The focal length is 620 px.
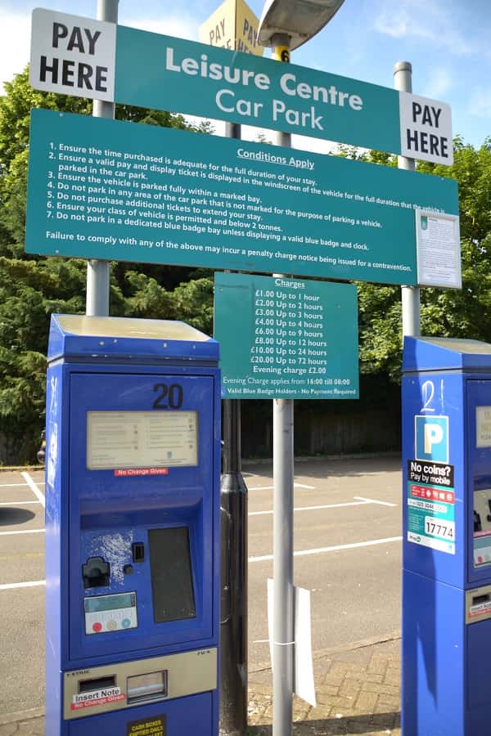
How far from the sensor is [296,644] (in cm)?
329

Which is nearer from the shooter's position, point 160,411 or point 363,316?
point 160,411

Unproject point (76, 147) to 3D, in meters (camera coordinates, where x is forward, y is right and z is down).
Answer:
(2.88, -0.78, -1.02)

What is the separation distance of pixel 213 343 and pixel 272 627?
67.1 inches

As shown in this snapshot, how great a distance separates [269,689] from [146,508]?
8.10ft

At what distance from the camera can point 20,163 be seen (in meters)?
18.2

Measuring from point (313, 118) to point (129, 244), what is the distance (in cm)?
133

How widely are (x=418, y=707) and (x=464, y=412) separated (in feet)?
5.15

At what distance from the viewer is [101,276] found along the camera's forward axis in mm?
2961

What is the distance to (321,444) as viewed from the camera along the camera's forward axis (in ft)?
73.6

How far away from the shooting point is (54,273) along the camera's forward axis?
16266 mm

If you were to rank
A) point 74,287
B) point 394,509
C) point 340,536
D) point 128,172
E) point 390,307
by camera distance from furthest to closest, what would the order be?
1. point 390,307
2. point 74,287
3. point 394,509
4. point 340,536
5. point 128,172

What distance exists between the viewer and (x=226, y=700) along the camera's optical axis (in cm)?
352

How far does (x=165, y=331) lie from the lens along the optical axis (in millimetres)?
2658

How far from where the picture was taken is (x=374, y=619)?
5730 millimetres

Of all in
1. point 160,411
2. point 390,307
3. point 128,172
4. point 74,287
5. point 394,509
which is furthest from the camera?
point 390,307

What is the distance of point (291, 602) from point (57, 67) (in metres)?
2.90

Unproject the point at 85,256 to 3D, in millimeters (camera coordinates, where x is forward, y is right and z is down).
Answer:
(2871, -736, -514)

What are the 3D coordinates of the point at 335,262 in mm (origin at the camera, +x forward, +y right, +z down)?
(3494, 506, -589)

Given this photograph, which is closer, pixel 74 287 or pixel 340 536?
pixel 340 536

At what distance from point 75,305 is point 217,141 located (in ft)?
43.1

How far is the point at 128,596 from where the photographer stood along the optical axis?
2369mm
